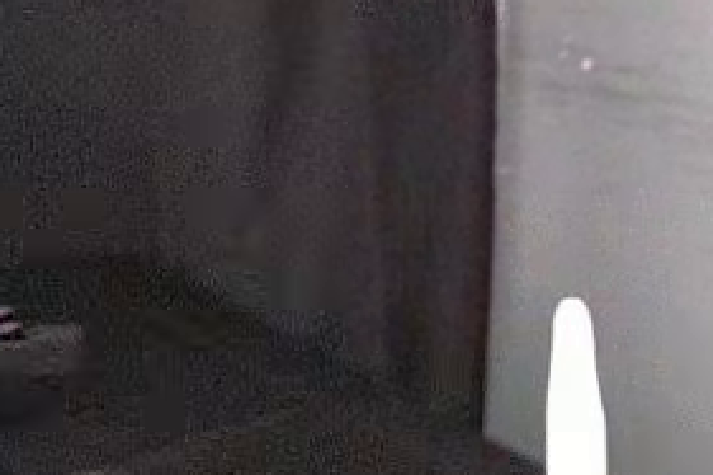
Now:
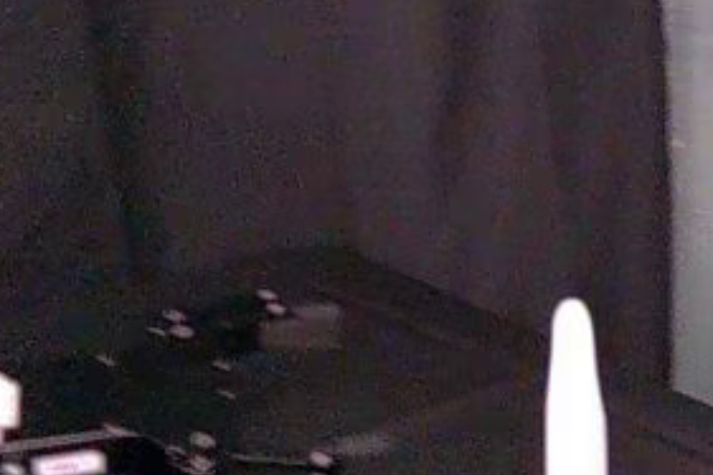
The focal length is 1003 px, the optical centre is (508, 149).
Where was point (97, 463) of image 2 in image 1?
out of view
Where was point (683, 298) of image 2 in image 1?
[500, 326]
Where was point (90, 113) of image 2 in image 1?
out of view
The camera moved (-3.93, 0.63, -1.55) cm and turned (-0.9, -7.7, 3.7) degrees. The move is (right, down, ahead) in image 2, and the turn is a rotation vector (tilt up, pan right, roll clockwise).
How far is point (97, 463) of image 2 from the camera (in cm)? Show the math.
Same point in image 1: out of view, so can't triangulate
Estimated depth ≈ 36.0 cm
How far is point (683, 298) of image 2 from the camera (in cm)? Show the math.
Same point in image 1: (500, 326)
Lens distortion: small
With the camera's turn undone = (500, 326) rotated by (0.9, 7.7, -3.7) degrees = (646, 307)
Shift in x = 646 - 683 = -37 px
Pixels from centre = 646 - 508 = 138 px
Depth = (focal length · move right - pixels from centre · move ahead) / shift = (1003 · (-3.93) - 138 · (-1.55)) / (-37) = (-3941.79 - (-213.9)) / (-37) = -3727.89 / (-37) = 100.8 cm
